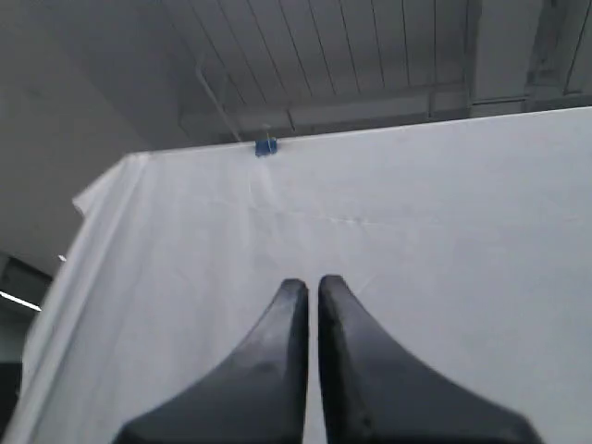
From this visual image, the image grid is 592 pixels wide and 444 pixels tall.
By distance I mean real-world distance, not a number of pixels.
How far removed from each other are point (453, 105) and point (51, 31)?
836 mm

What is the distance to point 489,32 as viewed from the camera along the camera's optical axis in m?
0.791

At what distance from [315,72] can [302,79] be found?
0.037 meters

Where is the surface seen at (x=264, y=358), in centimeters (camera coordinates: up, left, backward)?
(-2.6, 0.5, -7.7)

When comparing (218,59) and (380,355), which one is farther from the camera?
(218,59)

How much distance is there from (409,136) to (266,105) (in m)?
0.606

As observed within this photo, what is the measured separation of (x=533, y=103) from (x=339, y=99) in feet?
1.303

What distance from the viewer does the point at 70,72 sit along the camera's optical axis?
0.954m

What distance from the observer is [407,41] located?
885 mm

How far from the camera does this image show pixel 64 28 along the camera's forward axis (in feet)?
2.822

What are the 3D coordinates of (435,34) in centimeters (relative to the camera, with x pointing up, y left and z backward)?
(31.9, -26.4, -86.7)

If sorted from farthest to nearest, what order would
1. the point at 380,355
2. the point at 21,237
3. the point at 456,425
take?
the point at 21,237, the point at 380,355, the point at 456,425

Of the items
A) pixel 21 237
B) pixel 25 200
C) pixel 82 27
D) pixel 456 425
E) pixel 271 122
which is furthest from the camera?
pixel 21 237

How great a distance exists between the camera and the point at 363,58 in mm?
936

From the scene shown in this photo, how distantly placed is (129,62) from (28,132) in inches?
13.24

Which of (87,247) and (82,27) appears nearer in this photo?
(87,247)

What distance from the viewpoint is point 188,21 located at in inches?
34.33

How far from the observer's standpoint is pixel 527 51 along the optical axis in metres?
0.809

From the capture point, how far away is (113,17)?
853mm

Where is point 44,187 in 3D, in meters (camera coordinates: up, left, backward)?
(0.046, 0.695, -1.278)

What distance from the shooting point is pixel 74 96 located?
39.82 inches

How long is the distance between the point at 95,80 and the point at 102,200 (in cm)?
47.6

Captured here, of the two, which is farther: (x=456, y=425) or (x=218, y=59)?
(x=218, y=59)
